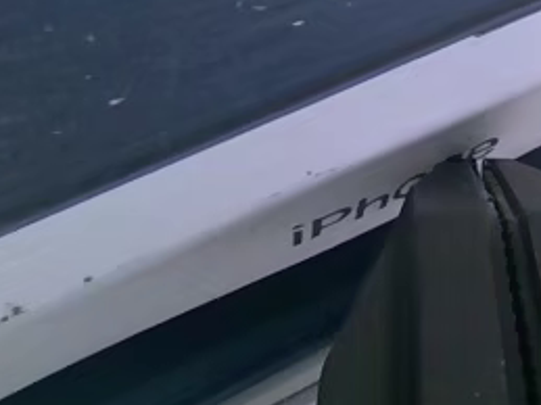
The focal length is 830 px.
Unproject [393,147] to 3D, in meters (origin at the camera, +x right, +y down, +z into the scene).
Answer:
(0.013, -0.006, 0.088)

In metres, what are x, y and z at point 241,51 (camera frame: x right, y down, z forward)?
(-0.003, -0.017, 0.091)

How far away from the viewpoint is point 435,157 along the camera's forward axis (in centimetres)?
9.2

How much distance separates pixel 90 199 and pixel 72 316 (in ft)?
0.043

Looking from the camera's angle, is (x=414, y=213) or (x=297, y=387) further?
(x=297, y=387)

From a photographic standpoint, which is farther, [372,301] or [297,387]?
[297,387]

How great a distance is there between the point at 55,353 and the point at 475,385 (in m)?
0.052

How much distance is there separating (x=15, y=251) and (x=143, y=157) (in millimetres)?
15

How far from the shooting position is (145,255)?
8.7 centimetres

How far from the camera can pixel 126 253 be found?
0.087 meters

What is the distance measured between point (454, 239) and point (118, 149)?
0.036 meters

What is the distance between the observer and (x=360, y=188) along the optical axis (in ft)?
0.299

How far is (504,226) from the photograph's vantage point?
7.5cm

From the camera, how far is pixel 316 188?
0.291ft

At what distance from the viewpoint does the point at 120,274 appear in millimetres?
87

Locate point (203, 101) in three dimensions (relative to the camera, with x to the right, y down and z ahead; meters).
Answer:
(-0.007, -0.011, 0.090)

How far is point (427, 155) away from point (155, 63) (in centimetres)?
3.1

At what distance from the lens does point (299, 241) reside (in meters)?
0.096

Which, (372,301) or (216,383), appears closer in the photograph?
(372,301)

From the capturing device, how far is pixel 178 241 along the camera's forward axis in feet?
0.286
